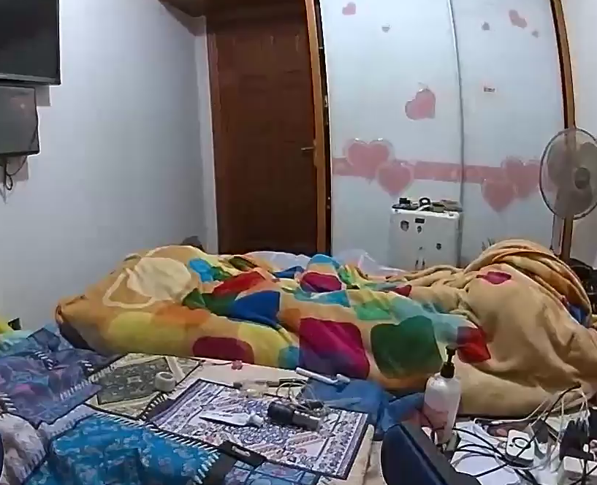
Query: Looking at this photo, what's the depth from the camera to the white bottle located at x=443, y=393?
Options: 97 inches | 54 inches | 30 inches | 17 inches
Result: 30 inches
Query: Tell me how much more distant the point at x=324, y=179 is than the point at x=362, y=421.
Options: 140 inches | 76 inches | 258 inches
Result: 76 inches
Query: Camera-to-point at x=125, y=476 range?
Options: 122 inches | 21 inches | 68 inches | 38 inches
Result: 21 inches
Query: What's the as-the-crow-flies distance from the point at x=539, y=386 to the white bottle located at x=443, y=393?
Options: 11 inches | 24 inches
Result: 11 inches
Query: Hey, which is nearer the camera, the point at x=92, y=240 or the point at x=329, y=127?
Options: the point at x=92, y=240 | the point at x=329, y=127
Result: the point at x=92, y=240
